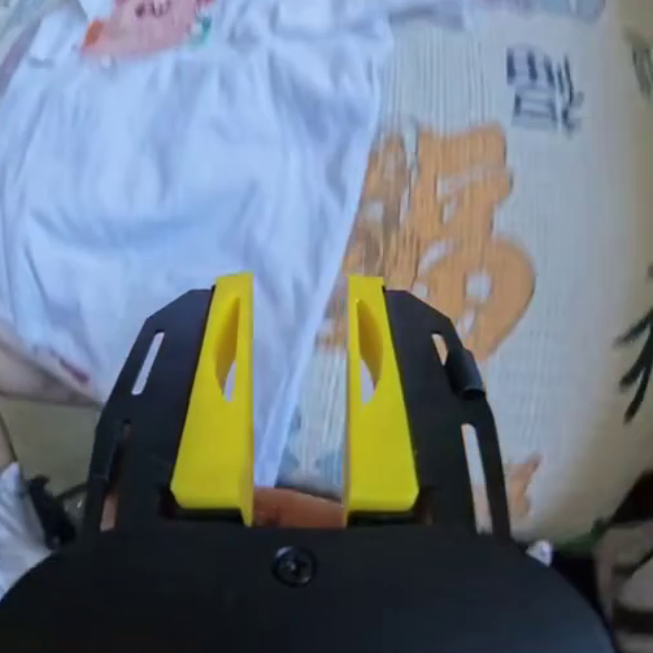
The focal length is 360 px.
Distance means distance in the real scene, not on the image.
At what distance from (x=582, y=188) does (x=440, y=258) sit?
0.11 metres

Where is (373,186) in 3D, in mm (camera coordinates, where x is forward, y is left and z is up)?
(234, -33, 94)

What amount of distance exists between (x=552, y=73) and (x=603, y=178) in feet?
0.28

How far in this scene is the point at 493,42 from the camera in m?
0.20

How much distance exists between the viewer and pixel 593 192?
19.8 centimetres

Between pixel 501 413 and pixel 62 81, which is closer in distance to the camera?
pixel 501 413

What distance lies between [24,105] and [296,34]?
40.1 cm

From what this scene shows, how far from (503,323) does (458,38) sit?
212 mm

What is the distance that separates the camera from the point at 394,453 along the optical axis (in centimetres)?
7.0

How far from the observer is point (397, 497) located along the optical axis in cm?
6.3

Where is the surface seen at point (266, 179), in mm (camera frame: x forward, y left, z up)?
(246, 43, 105)

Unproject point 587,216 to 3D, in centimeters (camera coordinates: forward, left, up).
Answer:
(20.0, -17.4, 6.8)

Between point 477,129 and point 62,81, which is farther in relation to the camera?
point 62,81

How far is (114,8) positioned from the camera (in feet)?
0.95

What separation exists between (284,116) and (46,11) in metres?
0.56

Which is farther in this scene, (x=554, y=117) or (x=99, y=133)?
(x=99, y=133)

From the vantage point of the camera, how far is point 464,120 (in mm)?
216

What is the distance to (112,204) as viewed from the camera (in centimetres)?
27.7

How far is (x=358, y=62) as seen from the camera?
0.23 metres

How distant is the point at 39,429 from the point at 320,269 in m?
1.35

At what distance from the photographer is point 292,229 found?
0.814 feet
